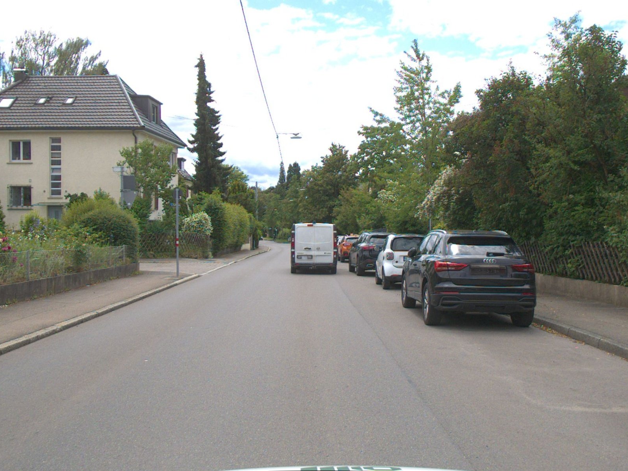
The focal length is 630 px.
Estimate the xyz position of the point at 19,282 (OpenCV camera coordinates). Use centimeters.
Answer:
(-605, 92, 1304)

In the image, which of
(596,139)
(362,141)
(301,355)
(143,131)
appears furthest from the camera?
(362,141)

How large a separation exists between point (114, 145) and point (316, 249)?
65.0ft

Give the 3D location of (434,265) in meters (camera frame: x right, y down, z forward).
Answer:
(2.00, 0.47, 10.55)

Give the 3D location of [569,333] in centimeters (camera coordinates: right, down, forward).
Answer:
(396, 144, 983)

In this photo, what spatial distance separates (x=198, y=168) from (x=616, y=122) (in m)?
45.7

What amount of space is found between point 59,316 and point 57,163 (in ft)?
101

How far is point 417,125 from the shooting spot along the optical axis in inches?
1316

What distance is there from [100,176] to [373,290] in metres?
26.7

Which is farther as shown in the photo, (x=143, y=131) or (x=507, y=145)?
(x=143, y=131)

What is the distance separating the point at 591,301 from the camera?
12.8m

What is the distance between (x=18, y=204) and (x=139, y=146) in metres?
9.60

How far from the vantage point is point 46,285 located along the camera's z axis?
47.2ft

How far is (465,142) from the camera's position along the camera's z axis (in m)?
18.8

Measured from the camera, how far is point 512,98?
16249 mm

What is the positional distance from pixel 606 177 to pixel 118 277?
14.2 meters

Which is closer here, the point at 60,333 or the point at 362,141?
the point at 60,333

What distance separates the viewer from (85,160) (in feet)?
128

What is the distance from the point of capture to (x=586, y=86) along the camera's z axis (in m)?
12.9

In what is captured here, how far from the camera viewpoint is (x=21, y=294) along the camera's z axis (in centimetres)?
1317

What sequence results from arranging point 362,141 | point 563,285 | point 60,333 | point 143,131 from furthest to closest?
point 362,141, point 143,131, point 563,285, point 60,333

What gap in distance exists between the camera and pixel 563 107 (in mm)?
12938
